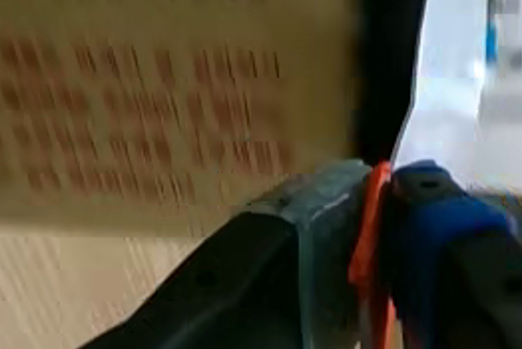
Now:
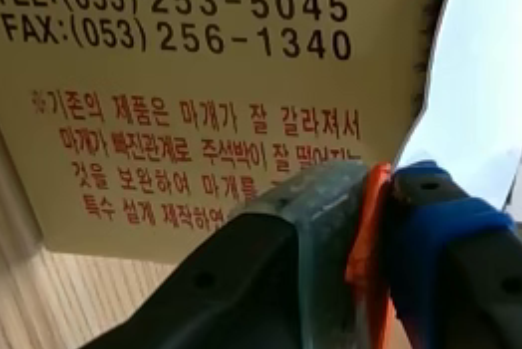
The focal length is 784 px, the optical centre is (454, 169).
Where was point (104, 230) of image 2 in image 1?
[4, 195]
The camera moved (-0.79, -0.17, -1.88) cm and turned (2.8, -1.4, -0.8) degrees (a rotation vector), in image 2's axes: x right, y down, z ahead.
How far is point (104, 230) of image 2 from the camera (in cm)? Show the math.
Match in image 1: (4, 195)
Lens distortion: too large to triangulate
Depth by eye: about 18.6 cm
